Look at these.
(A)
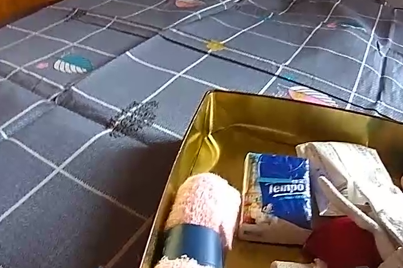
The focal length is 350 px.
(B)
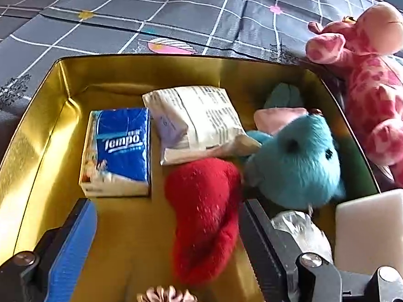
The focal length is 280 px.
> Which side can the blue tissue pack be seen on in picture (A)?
Right
